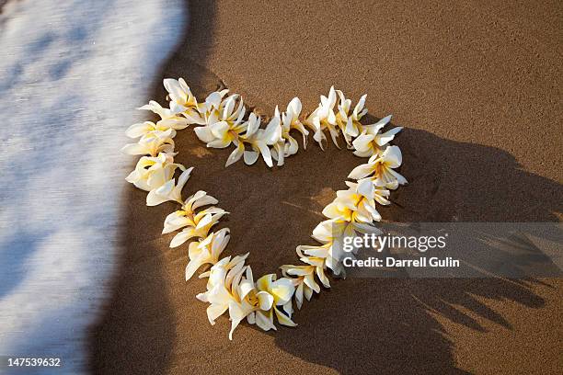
1. Depth reading at the flower string at (269, 147)?
~1.23 m
2. distance camera the surface at (211, 79)
~1.31 m
3. Say the depth of the surface at (345, 211).
~1.15 m
4. What's the distance to the surface at (57, 230) from the camera position?
~1.23 m
5. Work out how far the surface at (265, 198) is from the camera's viewpoint.
~1.23 m
